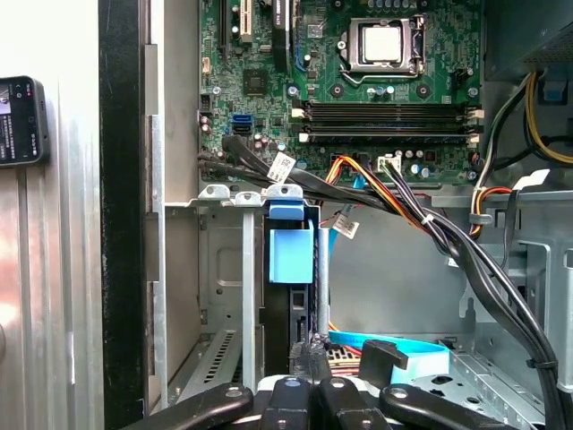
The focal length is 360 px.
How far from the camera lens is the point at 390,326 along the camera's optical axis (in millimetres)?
334

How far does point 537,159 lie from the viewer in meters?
0.314

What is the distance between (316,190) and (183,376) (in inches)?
6.02

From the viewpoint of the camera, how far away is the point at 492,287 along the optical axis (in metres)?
0.213

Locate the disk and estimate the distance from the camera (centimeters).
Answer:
(291, 256), 17.2 centimeters

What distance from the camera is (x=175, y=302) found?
24.5 centimetres

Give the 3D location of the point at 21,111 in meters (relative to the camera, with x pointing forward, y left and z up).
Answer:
(0.313, 0.237, 0.096)

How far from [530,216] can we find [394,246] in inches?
4.57

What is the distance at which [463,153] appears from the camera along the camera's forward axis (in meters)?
0.308

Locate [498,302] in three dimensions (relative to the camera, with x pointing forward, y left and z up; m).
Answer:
(0.207, -0.125, -0.049)

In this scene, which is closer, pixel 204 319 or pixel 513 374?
pixel 513 374

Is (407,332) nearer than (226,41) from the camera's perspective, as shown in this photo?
No

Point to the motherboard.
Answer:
[357, 80]

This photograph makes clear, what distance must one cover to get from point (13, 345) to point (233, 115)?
0.303 meters

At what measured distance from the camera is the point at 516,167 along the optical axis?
0.316 meters

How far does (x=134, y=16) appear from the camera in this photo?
5.94 inches

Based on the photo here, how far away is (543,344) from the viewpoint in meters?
0.199

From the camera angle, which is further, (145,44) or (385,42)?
(385,42)

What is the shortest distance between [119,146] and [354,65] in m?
0.220
